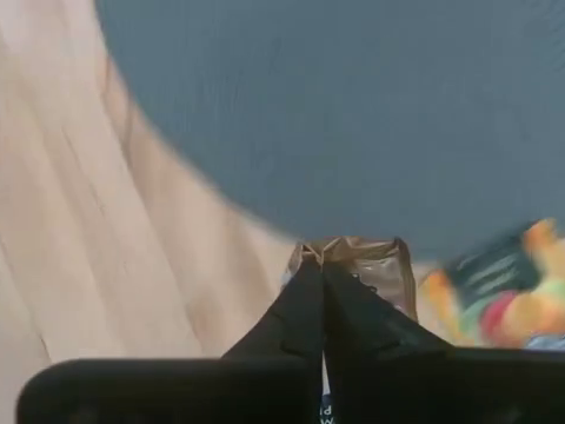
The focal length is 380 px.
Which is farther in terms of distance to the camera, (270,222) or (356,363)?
(270,222)

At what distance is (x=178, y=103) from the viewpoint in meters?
0.22

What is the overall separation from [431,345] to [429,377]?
0.75 inches

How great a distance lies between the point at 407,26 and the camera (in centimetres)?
20.0

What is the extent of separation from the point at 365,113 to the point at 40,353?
0.792ft

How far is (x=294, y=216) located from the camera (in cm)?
20.8

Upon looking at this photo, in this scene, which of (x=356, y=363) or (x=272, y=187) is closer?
(x=356, y=363)

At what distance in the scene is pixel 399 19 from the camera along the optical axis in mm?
201

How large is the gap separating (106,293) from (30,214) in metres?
0.07

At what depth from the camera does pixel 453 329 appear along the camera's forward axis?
191 mm

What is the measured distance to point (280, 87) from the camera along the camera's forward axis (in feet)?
0.69

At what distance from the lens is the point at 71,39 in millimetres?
234

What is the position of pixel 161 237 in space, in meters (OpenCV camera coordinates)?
(-0.070, 0.015, 0.221)

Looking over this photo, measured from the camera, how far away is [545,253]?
7.31 inches

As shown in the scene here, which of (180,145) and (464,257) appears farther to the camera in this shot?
(180,145)

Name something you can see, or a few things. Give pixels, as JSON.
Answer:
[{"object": "tan tea sachet", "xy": [361, 265]}]

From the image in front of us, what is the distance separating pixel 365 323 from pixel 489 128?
0.542 ft

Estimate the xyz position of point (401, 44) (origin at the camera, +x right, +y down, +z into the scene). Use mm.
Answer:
(63, -89, 201)
